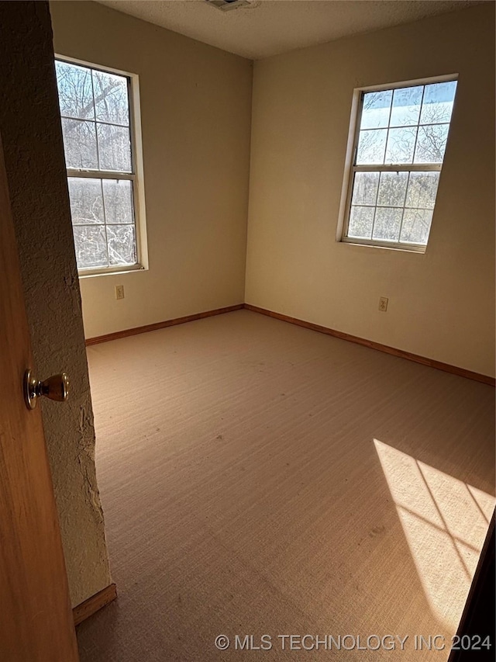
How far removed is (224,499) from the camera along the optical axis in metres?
1.67

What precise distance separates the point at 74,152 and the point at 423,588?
3167 millimetres

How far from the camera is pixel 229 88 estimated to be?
3.48 meters

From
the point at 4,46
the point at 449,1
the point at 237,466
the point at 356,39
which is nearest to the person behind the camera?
the point at 4,46

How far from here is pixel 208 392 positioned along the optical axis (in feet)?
8.34

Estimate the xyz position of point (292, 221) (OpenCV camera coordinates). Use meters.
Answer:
(0.42, -1.04, 3.71)

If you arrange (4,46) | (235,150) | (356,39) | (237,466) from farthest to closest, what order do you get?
(235,150) > (356,39) > (237,466) > (4,46)

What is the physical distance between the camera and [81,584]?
1.15 meters

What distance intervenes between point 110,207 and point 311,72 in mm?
2001

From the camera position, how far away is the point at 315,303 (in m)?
3.73

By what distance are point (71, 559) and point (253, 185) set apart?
3581 millimetres

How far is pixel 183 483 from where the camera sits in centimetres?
175

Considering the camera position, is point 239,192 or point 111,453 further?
point 239,192

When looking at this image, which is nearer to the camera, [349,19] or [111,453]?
[111,453]

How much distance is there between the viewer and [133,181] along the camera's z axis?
3170 mm

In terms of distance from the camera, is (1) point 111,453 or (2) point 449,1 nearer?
(1) point 111,453

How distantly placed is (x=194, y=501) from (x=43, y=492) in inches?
39.7

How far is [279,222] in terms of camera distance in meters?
3.81

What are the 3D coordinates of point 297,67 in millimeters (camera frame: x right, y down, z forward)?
(424, -2231, 3316)

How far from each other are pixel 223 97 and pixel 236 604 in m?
3.69

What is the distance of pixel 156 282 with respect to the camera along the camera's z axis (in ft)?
11.5

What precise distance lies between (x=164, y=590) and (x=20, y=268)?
1.11 metres

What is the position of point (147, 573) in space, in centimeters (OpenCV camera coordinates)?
(-34, 83, 134)
